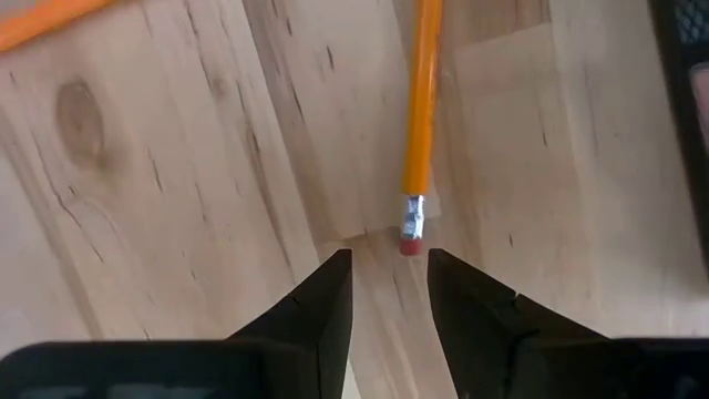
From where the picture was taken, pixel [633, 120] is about 4 in away.
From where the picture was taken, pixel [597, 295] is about 5 in away.
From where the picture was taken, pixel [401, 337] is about 5 in away.
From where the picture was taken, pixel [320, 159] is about 5 in away.
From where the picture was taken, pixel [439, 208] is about 5 in away.
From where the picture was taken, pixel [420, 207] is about 5 in away.
